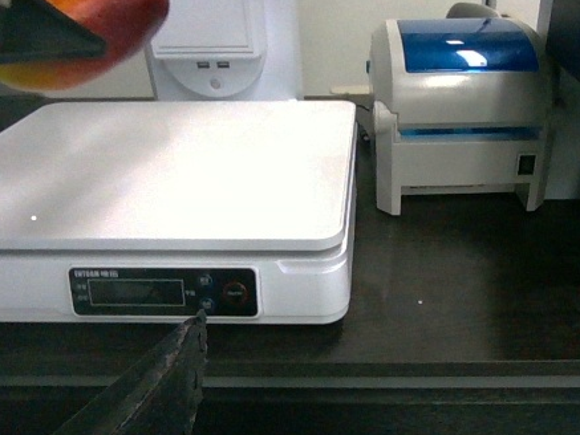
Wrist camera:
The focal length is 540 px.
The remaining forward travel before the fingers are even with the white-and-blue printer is 406 mm.
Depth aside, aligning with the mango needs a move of 168 mm left and 15 mm up.
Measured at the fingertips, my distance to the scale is 354 mm.
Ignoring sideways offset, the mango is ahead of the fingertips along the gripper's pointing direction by 274 mm.
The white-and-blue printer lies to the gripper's right.
